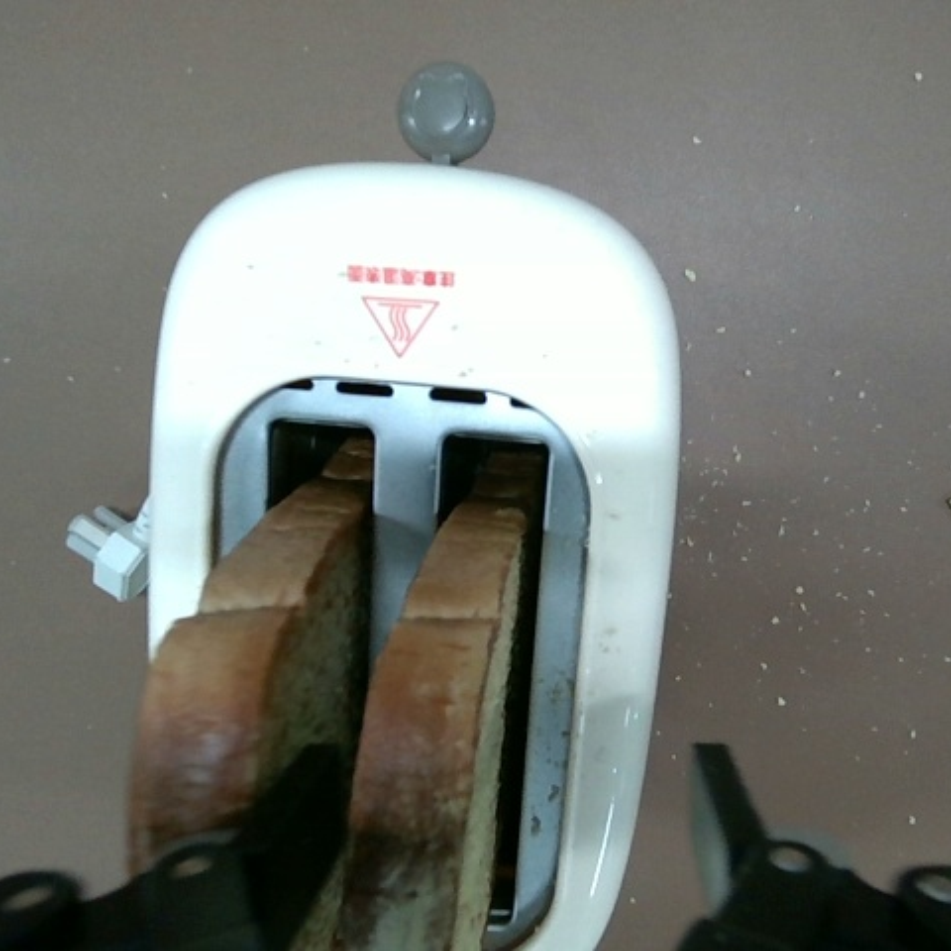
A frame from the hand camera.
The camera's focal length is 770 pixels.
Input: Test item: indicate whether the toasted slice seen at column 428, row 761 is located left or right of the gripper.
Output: Left.
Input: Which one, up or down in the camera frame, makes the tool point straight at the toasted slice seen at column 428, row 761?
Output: Up.
